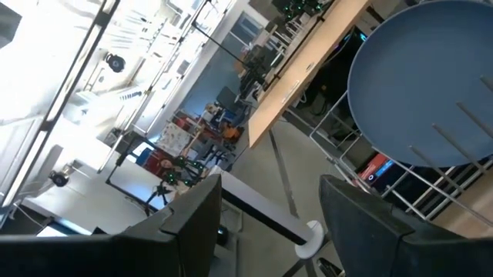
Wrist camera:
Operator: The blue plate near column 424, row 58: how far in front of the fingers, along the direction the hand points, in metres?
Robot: 0.219 metres from the fingertips.
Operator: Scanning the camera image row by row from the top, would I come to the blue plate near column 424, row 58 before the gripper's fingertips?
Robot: Yes.
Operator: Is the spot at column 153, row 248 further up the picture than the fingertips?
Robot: No.
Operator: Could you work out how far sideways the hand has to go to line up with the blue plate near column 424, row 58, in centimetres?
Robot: About 20.1 centimetres right, I think.
